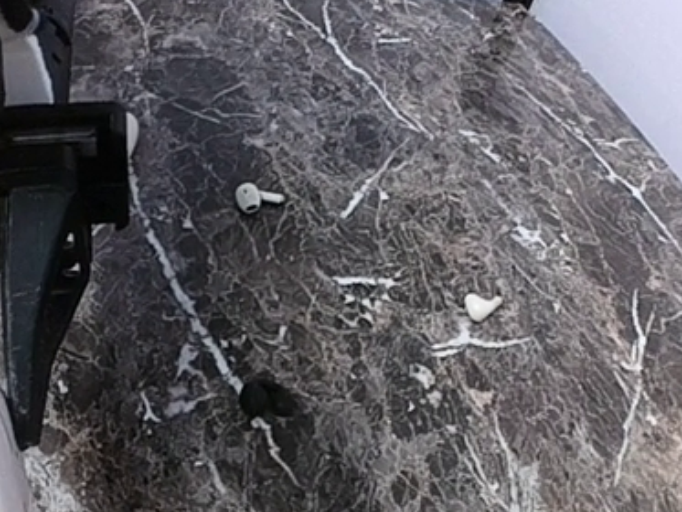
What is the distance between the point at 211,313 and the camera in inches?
13.33

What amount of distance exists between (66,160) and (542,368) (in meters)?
0.301

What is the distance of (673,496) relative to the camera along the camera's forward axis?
328 mm

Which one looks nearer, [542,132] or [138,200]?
[138,200]

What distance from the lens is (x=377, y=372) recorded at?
34.0cm

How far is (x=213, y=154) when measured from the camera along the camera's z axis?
42.5cm

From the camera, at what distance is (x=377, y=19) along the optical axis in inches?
24.71

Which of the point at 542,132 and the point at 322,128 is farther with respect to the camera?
the point at 542,132

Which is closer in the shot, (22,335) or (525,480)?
(22,335)

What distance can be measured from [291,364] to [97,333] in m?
0.105

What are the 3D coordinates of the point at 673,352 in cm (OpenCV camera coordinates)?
(24.2, 6.8, 40.8)

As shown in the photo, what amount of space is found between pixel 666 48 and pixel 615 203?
239mm

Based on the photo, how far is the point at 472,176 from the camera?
0.480 meters

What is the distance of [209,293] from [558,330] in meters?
0.224

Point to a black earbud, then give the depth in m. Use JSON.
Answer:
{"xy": [264, 399], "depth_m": 0.302}

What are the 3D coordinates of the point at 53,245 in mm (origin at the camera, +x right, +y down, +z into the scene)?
(-82, -3, 167)

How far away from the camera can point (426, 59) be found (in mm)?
591

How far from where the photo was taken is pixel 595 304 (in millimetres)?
419
